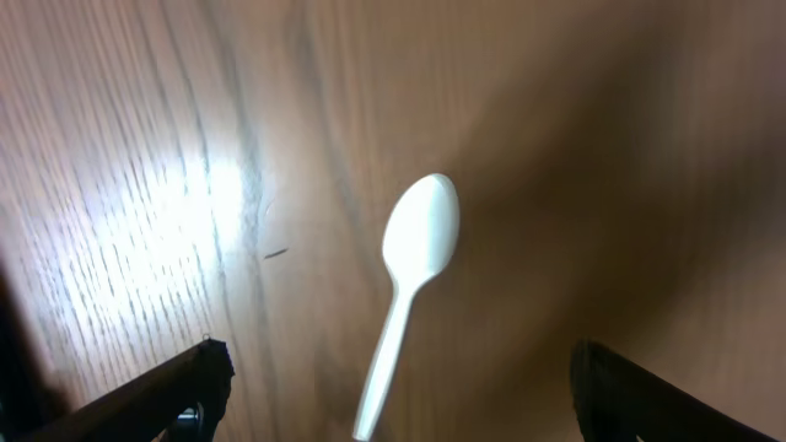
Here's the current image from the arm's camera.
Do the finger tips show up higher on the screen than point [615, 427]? Yes.
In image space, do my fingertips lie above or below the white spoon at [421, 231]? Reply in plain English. In the frame, the fingertips are below the white spoon at [421, 231].
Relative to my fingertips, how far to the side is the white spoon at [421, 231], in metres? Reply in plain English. To line the gripper up with the white spoon at [421, 231], it needs to move 0.015 m to the right.
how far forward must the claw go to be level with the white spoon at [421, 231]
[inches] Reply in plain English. Along the tool axis, the white spoon at [421, 231] sits beyond the tool tip by 5.0 in.
